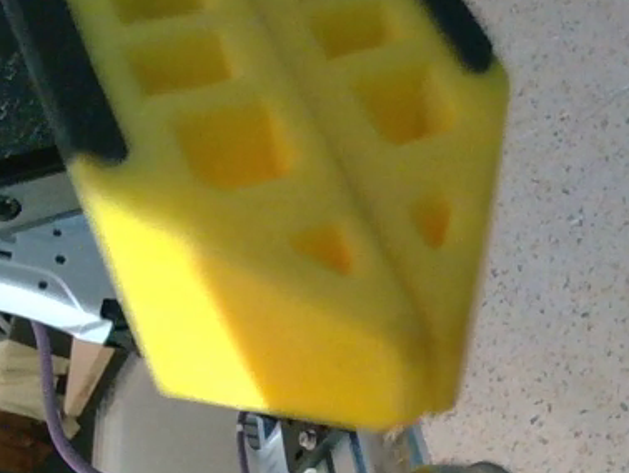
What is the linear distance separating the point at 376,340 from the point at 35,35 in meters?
0.049

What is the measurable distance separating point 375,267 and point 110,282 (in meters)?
0.372

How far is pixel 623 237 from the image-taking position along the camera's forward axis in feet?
0.922

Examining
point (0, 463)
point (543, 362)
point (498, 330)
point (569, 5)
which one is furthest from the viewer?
point (0, 463)

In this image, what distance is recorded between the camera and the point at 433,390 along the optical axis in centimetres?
6.2

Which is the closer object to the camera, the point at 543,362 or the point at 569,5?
the point at 543,362

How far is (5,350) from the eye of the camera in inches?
127.32

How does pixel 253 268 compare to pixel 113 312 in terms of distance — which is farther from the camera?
pixel 113 312

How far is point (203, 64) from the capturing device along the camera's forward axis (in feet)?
0.249

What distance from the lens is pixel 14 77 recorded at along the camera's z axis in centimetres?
10.8

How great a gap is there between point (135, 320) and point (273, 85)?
0.029 m

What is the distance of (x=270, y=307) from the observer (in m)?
0.062

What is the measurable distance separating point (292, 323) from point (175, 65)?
0.032m

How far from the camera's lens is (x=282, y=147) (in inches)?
2.76

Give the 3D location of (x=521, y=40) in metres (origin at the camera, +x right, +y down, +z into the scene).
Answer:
(0.126, -0.118, 0.396)

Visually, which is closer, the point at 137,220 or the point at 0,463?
the point at 137,220

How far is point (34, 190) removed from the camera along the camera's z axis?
12.9 centimetres

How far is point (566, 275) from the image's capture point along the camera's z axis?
0.992ft

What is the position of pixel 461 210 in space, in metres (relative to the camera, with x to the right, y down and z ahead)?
(0.015, -0.003, 0.067)

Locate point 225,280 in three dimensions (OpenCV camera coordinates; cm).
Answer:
(-0.8, 0.4, 6.2)

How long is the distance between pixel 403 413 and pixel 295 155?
2.8cm

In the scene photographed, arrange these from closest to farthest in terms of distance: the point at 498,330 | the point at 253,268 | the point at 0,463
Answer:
the point at 253,268 < the point at 498,330 < the point at 0,463

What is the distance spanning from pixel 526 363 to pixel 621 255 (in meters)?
0.068
